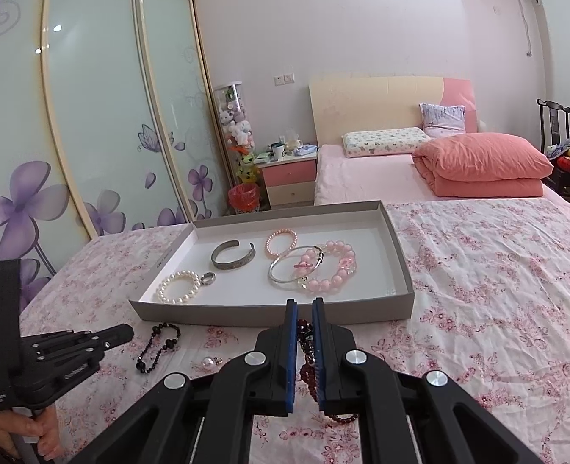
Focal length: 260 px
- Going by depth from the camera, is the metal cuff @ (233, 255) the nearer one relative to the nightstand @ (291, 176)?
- yes
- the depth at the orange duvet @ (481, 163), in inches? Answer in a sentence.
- The z-distance from the camera to the orange duvet @ (481, 163) is 34.7 in.
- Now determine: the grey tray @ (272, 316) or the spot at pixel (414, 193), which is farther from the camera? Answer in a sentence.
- Of the grey tray @ (272, 316) and the spot at pixel (414, 193), the one with the larger depth is the spot at pixel (414, 193).
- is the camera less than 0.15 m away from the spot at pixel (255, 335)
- no
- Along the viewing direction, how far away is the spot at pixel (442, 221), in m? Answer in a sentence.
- Relative to the camera, the spot at pixel (442, 221) sits at a depth of 0.350 m.
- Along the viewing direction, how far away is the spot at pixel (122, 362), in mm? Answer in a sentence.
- In this image, the depth of the spot at pixel (122, 362) is roughly 233 mm.
